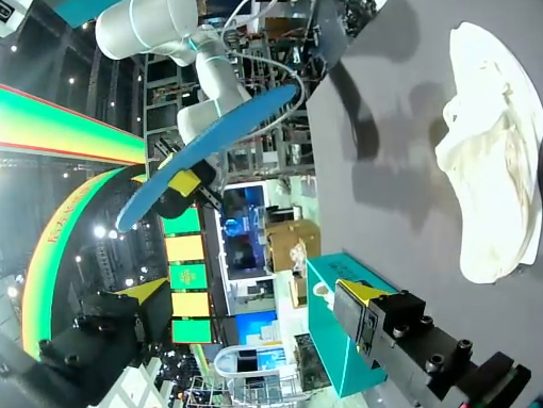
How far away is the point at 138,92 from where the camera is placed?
5.142 meters

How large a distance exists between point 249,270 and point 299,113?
508.5 cm

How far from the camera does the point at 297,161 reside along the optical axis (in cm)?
268.2

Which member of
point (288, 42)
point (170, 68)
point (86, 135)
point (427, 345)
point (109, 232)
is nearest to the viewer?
point (427, 345)

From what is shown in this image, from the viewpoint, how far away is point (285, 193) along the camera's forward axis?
15.994ft

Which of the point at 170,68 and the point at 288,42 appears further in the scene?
the point at 288,42

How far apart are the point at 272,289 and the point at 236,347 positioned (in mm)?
2142

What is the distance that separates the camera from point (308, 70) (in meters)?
2.423

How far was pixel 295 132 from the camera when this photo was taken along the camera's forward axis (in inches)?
95.07

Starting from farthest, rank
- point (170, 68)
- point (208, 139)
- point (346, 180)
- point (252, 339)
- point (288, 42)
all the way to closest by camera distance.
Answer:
point (252, 339) → point (288, 42) → point (170, 68) → point (346, 180) → point (208, 139)

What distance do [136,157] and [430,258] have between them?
613.2cm

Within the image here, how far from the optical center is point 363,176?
56.3cm

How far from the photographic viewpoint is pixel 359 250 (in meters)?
0.627

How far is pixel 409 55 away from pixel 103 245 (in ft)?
20.554

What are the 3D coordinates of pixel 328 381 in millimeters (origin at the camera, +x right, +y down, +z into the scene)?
(801, 2409, 2282)

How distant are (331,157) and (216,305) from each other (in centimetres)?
700.9

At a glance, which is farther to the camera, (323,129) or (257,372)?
(257,372)

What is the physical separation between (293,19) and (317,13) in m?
0.775

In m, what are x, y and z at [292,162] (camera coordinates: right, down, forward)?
(0.248, -0.494, 2.649)

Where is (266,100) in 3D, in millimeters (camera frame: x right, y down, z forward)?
(-4, -108, 219)

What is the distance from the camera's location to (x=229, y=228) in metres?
6.275

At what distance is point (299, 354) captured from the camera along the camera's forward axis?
7.610ft

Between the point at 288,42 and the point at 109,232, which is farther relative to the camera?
the point at 109,232
